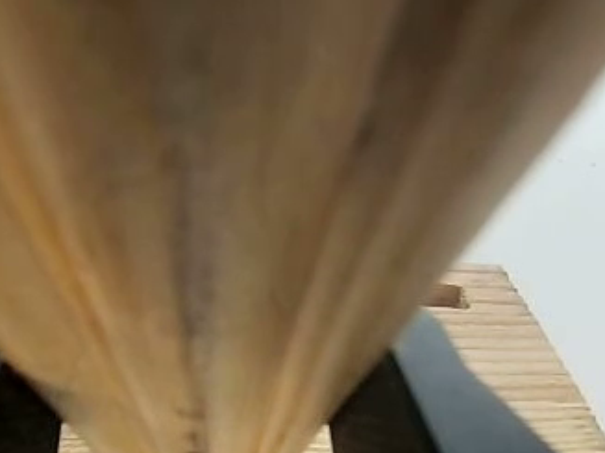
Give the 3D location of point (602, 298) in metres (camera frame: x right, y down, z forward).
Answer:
(0.165, 0.041, 0.342)

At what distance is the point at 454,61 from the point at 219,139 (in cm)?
1.7

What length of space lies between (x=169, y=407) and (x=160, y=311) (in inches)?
0.80

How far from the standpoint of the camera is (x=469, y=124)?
4.4 centimetres

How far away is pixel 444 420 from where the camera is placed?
63 millimetres

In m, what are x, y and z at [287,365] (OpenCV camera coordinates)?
(-0.002, 0.016, 0.064)

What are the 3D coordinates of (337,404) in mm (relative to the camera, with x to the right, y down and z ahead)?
(5, 25, 79)

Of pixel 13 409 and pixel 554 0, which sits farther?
pixel 13 409

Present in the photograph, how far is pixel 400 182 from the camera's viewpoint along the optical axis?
0.154ft

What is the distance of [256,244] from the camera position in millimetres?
49

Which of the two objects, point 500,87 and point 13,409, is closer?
point 500,87

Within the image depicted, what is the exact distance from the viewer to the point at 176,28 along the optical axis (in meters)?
0.036

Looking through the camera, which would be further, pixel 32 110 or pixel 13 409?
pixel 13 409

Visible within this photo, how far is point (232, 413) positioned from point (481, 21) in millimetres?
53

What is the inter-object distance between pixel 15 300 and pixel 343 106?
3.8 centimetres

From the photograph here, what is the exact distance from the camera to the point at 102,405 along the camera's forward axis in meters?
0.070

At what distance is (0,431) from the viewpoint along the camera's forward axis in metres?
0.062

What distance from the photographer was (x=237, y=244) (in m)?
0.049

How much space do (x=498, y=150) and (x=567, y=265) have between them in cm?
34.0

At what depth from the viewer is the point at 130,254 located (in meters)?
0.048

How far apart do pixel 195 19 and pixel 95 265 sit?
2.5cm
